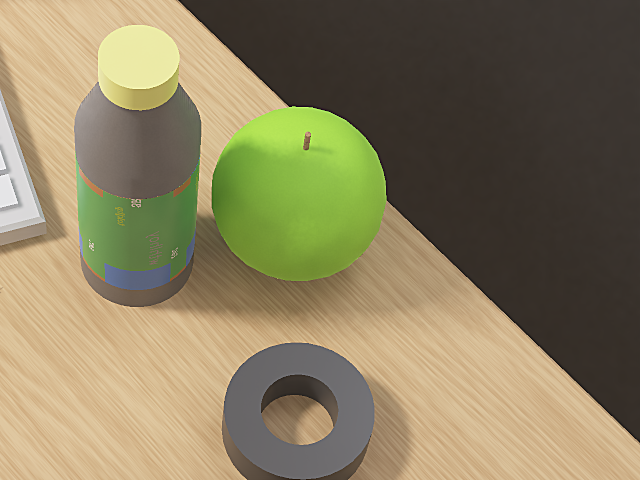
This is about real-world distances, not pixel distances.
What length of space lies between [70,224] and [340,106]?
0.784 m

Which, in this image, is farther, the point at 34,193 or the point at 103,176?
the point at 34,193

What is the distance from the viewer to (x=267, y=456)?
676 mm

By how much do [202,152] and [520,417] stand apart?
191mm

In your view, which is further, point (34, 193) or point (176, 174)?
point (34, 193)

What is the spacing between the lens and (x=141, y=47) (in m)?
0.622

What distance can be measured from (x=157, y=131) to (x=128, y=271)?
90mm

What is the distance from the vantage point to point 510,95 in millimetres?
1295

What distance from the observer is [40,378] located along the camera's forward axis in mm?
706

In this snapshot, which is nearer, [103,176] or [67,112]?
[103,176]

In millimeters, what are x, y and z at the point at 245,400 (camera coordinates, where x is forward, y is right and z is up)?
(688, -31, -66)

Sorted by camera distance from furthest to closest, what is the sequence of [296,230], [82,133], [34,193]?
[34,193] → [296,230] → [82,133]

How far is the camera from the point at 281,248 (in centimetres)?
69.7

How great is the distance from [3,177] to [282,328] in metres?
0.139

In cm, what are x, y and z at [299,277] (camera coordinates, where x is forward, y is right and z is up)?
(71.4, -0.9, -1.6)

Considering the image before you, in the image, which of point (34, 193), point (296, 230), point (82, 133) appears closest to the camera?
point (82, 133)

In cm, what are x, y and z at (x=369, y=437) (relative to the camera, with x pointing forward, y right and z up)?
(68.5, 2.0, -8.1)

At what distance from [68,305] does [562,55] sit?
1.935 ft

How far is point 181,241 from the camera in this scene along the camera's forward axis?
27.52 inches

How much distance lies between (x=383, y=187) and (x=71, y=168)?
148 millimetres

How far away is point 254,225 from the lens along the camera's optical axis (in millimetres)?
695

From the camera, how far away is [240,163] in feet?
2.295

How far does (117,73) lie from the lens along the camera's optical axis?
2.015ft
